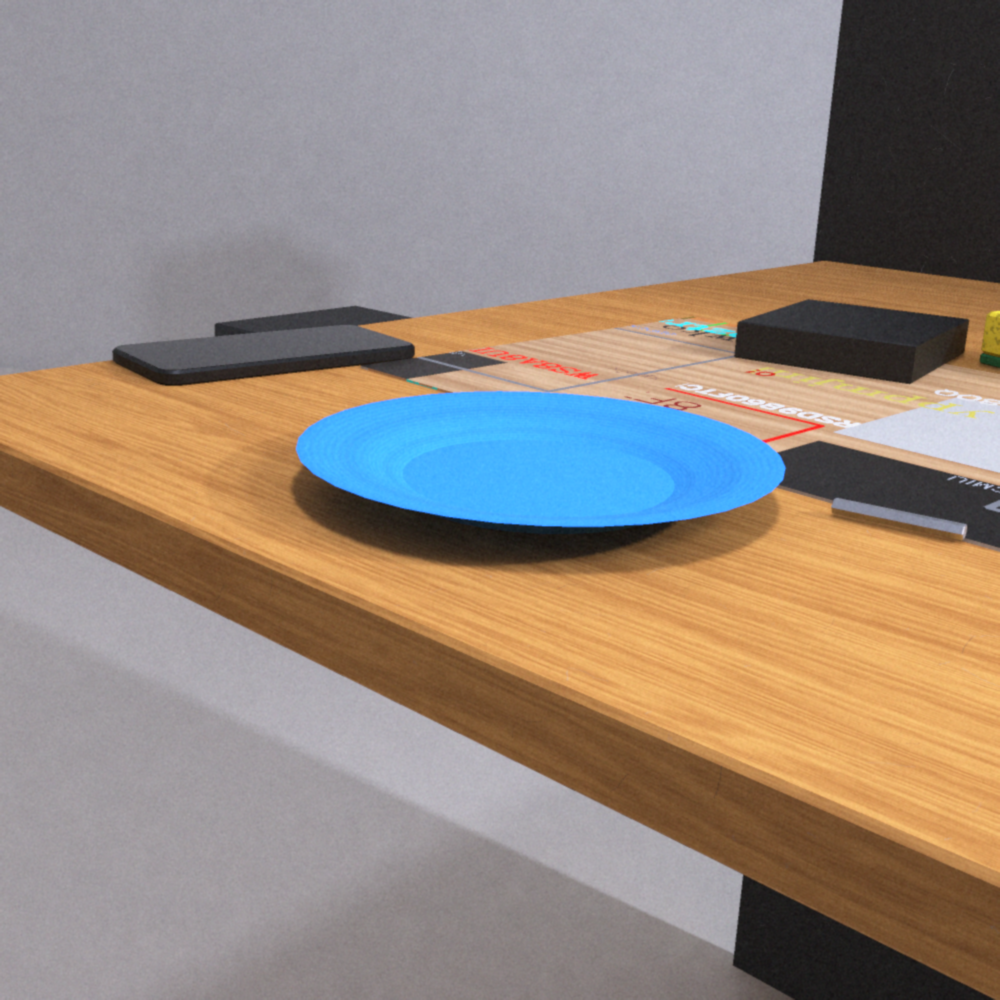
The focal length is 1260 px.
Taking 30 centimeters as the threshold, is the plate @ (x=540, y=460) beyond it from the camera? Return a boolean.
true
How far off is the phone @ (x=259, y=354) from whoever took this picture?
66.4 centimeters
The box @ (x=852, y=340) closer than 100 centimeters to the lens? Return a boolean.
true
